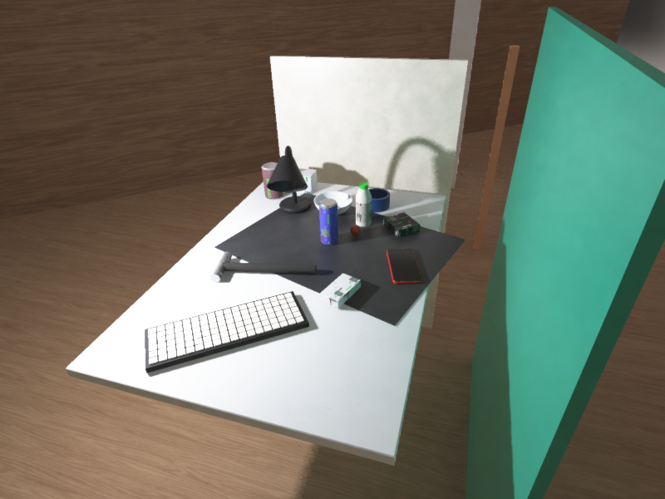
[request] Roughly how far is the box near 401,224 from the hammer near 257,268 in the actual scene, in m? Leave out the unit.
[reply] 0.47
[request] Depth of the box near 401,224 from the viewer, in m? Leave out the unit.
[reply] 1.31
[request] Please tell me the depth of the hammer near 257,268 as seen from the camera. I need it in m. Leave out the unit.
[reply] 1.15
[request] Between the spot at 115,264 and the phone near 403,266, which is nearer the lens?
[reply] phone near 403,266
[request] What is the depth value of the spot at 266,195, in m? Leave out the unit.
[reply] 1.55
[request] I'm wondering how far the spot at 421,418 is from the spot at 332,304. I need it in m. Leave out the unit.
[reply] 0.91
